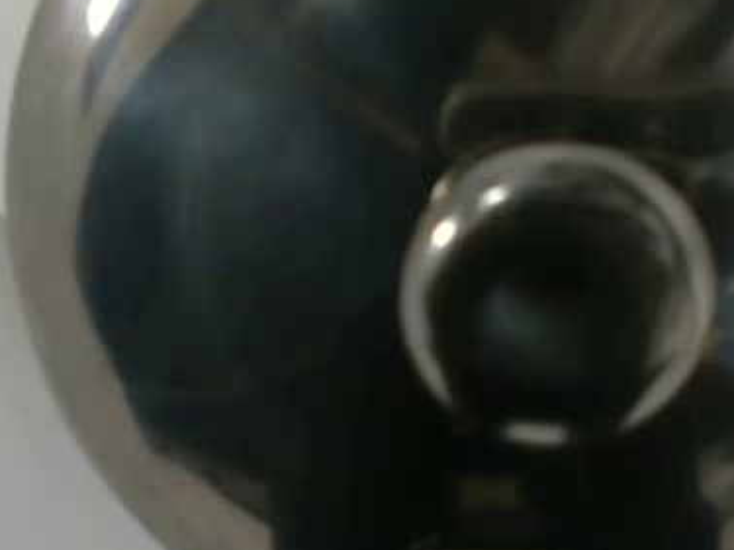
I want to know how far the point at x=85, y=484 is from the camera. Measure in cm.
45.5cm

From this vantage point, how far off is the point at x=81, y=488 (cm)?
45.4cm

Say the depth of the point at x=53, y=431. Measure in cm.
46.2cm

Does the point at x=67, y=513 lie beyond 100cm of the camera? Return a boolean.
False

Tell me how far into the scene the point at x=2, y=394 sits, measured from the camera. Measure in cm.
46.5cm

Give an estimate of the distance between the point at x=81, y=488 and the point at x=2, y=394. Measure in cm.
4.8cm

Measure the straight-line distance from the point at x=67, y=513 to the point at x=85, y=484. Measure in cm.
1.3cm

